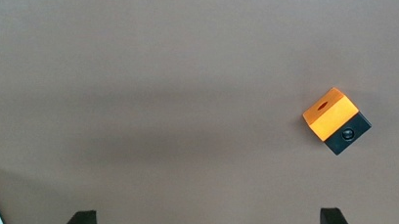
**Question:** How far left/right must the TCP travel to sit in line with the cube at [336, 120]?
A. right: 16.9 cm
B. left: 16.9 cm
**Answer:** A

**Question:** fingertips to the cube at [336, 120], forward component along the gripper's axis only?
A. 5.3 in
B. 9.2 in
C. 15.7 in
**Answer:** C

